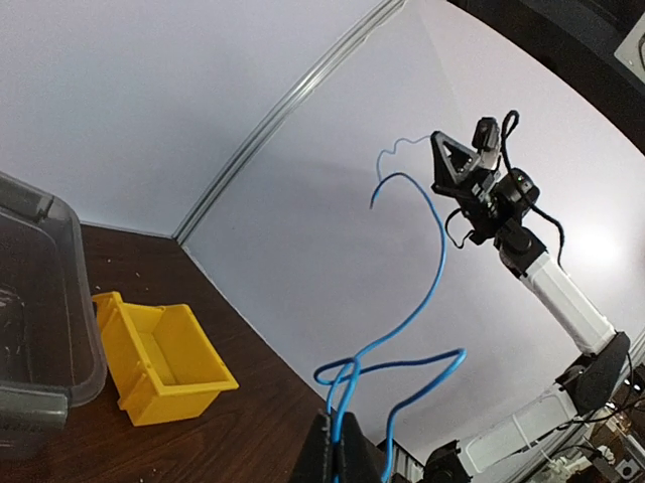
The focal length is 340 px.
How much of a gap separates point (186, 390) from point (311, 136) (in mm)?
638

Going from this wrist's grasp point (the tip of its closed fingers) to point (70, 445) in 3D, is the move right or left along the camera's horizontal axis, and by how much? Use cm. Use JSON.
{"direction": "left", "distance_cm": 23.6}

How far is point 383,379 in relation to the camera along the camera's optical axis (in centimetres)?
69.5

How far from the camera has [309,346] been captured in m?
0.738

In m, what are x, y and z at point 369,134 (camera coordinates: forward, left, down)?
(0.744, -0.088, -0.270)

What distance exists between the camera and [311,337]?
73.9cm

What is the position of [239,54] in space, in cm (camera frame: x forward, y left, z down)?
(56.9, 17.8, -38.4)

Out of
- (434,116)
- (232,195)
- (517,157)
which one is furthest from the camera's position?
(232,195)

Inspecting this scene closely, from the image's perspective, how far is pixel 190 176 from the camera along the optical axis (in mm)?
719

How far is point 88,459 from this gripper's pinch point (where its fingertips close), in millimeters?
284

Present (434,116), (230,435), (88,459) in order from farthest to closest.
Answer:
(434,116) → (230,435) → (88,459)

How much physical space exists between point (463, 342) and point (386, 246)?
0.266 meters

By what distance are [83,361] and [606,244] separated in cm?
90.9

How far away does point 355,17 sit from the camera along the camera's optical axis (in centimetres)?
72.2

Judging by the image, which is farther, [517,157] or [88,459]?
[517,157]

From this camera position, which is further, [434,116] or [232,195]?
[232,195]

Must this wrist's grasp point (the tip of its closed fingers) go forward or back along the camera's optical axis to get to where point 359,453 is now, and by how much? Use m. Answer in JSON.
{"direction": "back", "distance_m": 0.024}

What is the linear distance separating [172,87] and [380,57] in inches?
20.14

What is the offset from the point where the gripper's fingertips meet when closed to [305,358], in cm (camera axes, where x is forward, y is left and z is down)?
(64.5, 5.8, 18.8)

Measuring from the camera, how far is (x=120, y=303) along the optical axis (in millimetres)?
324

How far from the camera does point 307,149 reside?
77.4 cm

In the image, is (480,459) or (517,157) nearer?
(480,459)

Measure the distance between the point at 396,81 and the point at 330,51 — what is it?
18.7 centimetres

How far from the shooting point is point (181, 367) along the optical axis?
0.401 metres

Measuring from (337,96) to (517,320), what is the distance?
665mm

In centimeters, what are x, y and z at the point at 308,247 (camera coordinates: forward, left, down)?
(75.5, 4.9, -1.1)

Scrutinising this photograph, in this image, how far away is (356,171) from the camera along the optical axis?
2.443 ft
